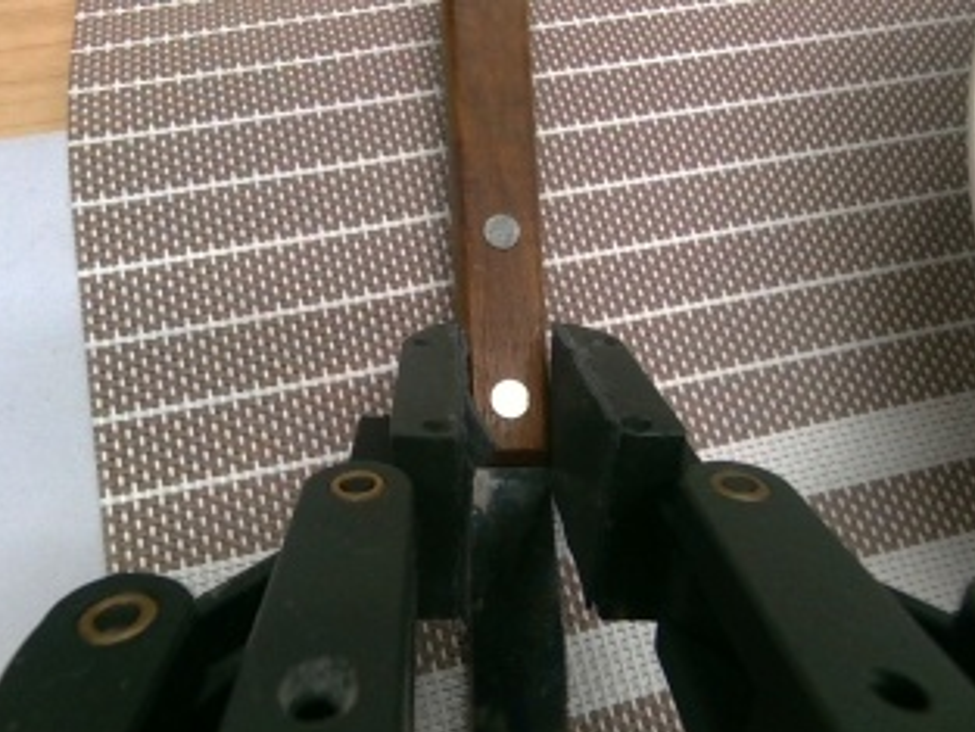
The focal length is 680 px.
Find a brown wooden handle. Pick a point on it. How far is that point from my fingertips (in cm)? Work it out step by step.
Where the fingertips would meet: pixel (496, 386), depth ≈ 11.2 cm
Brown wooden handle: pixel (487, 66), depth ≈ 10.9 cm
Ahead = object depth - fingertip depth = 10.9 - 11.2 = -0.3 cm
Right of the fingertips ≈ -0.2 cm
Down from the fingertips ≈ -5.2 cm
Distance = sqrt(ahead^2 + right^2 + down^2) = sqrt((-0.3)^2 + (-0.2)^2 + (-5.2)^2) = 5.2 cm
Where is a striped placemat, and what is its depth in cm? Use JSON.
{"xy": [755, 144], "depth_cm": 13.3}
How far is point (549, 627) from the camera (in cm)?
8.9
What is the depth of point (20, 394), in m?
0.108
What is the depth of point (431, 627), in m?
0.091
